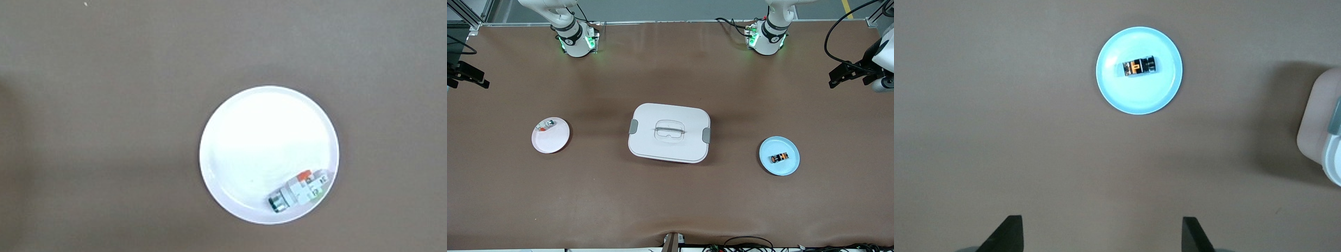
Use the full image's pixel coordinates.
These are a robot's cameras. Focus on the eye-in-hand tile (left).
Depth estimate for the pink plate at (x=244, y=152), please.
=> 622 mm.
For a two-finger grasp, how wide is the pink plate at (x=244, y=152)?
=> 186 mm.
